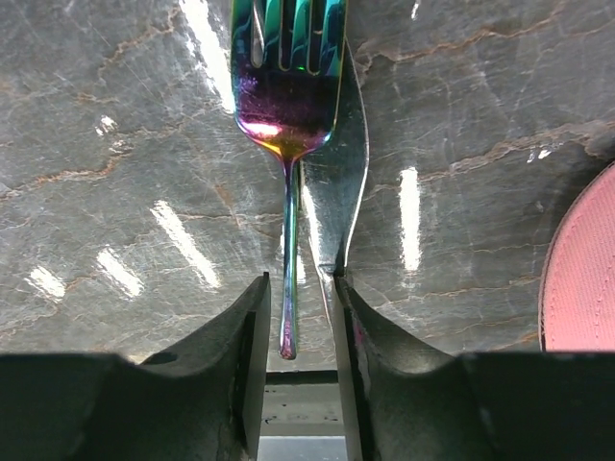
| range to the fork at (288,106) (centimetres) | 8.6 |
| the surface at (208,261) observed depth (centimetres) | 15.5 |
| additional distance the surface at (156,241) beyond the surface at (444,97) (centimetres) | 5.0 |
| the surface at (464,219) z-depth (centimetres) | 12.9 |
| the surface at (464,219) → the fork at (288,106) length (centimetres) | 7.7 |
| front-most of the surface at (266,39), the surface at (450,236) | surface at (266,39) |
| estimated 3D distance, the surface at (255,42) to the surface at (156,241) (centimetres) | 9.2 |
